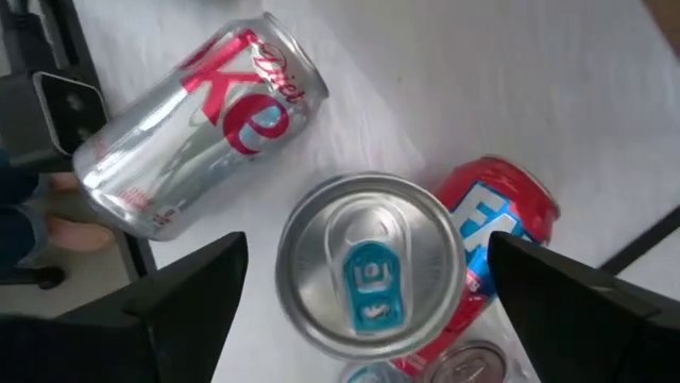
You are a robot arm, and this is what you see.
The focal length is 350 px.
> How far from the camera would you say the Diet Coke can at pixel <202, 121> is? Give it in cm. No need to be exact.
15 centimetres
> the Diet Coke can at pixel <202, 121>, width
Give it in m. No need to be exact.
0.05 metres
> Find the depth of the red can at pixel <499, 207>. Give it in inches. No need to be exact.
7 inches
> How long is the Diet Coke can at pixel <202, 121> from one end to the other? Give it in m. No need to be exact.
0.12 metres
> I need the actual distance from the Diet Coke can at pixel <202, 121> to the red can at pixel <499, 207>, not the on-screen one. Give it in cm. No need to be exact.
14 centimetres
